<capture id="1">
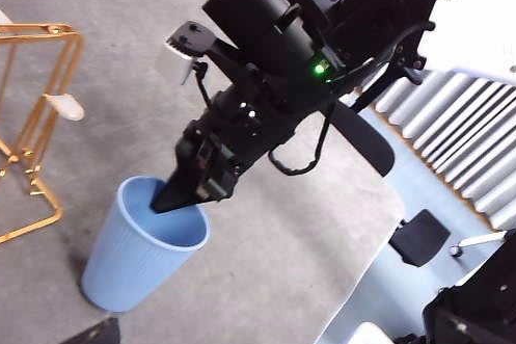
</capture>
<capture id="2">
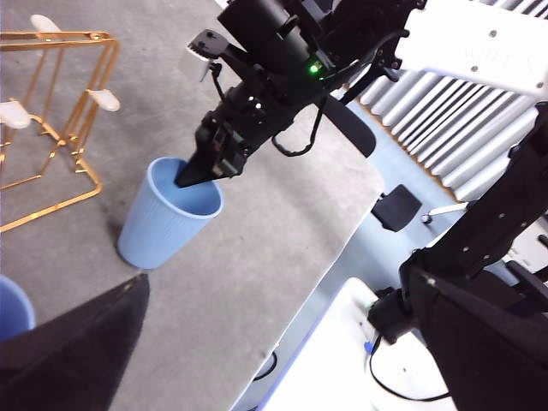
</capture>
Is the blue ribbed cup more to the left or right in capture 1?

Left.

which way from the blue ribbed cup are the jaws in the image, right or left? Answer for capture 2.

Right.

